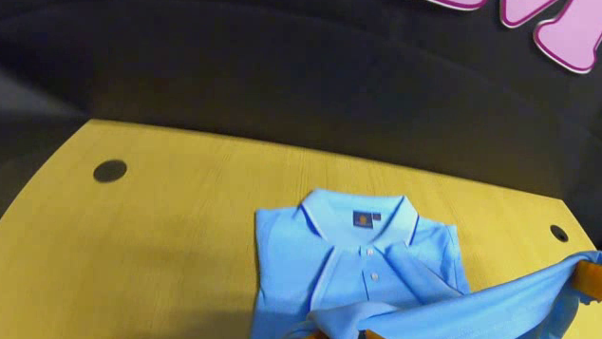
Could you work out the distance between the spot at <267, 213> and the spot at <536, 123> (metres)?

Looks like 0.437 m.

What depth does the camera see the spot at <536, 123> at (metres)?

Maybe 0.379 m.

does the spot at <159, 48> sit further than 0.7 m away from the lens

no

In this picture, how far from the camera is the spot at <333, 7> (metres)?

Approximately 0.285 m.

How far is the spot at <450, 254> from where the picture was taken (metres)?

I'd estimate 0.349 m.

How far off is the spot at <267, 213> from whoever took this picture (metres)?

About 0.370 m from the camera.

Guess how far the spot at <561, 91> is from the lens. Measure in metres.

Roughly 0.320 m from the viewpoint.

